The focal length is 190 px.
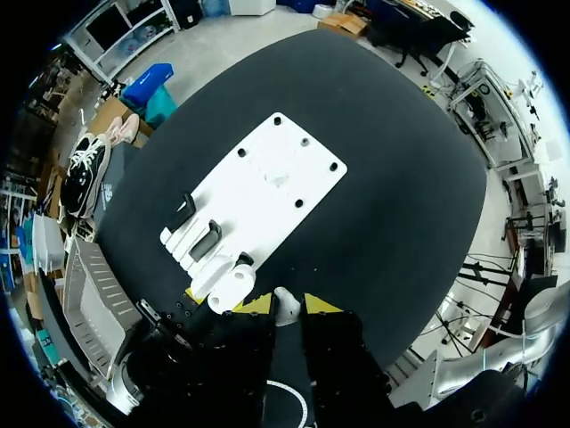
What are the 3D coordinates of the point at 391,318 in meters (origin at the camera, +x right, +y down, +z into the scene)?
(0.191, 0.177, 0.281)

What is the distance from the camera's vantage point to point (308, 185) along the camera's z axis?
27.8cm

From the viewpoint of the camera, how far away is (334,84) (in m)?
0.299

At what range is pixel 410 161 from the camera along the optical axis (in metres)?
0.296

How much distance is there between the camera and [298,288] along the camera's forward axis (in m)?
0.279

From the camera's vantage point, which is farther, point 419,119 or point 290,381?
point 419,119

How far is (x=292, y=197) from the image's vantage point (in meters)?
0.277

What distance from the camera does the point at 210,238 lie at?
248mm

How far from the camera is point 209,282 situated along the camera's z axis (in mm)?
138

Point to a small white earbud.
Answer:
(285, 300)

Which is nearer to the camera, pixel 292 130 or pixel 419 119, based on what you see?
pixel 292 130

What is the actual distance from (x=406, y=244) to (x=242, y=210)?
285 mm

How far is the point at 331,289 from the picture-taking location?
0.281 meters

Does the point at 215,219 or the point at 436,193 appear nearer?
the point at 215,219

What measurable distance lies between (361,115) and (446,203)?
258mm

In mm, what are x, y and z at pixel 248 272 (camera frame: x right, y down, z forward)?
(-33, 40, 151)

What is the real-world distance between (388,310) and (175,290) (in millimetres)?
384

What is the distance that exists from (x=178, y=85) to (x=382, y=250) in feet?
6.077
